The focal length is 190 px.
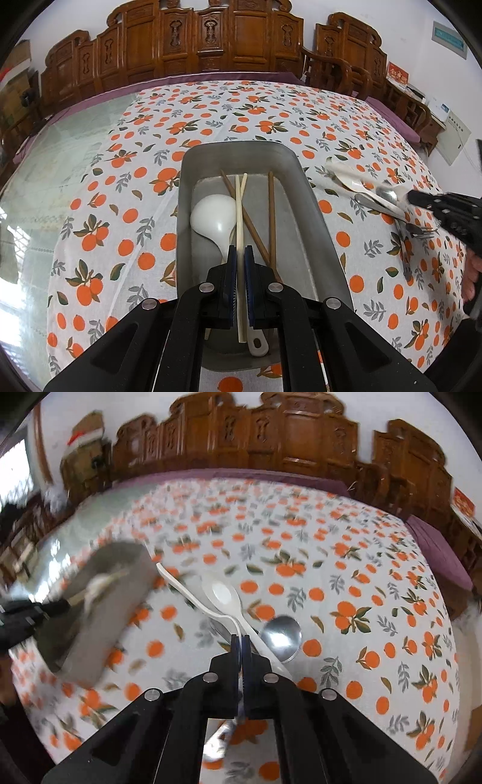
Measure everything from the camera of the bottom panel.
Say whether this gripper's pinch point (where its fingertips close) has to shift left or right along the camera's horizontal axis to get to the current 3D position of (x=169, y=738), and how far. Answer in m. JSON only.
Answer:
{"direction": "left", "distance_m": 0.023}

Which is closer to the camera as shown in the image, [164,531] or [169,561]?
[169,561]

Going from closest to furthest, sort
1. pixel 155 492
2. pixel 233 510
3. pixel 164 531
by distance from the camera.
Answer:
pixel 164 531 < pixel 233 510 < pixel 155 492

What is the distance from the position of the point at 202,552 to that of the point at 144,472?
5.123ft

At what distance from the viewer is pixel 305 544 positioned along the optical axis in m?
0.287

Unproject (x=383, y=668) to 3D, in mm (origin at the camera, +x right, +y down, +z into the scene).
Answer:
(166, 84, 154)

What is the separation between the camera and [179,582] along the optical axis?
247mm

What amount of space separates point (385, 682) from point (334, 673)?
0.235 ft

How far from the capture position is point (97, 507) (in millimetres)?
554

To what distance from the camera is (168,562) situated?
274 millimetres

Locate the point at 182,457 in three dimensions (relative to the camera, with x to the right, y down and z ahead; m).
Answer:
(-0.427, -1.025, 1.051)

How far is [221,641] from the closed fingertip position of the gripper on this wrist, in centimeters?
6.7

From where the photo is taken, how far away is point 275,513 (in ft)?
1.171

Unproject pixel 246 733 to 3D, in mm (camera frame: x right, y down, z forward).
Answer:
(6, 123, 132)

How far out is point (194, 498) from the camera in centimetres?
43.5

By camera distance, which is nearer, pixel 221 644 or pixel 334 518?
pixel 221 644

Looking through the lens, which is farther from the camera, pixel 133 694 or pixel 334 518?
pixel 334 518

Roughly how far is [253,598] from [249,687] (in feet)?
0.503

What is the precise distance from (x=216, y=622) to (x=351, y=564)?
22.7 cm

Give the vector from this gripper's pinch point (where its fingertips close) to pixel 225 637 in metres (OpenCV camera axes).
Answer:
(-0.017, 0.008, 0.066)

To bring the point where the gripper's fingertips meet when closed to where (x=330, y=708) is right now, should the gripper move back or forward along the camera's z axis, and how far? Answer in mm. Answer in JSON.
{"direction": "back", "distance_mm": 73}

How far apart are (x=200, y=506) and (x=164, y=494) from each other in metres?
0.198

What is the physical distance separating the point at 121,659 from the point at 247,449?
1.253 metres

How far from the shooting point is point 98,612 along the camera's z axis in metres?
0.154

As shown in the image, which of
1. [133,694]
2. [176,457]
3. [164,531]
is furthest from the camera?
[176,457]

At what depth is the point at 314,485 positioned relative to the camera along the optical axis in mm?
795

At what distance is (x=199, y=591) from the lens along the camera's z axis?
23.5 cm
